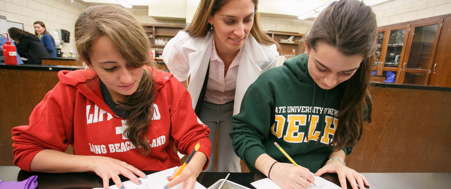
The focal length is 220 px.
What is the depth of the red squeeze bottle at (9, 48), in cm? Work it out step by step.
Edges: (6, 33), (11, 64)
Physical size ≈ 24.7 cm
Size in pixels = √((11 − 6)² + (64 − 33)²) = 31 px
Depth = focal length × physical size ÷ size in pixels = 220 × 24.7 ÷ 31 = 175.3 cm
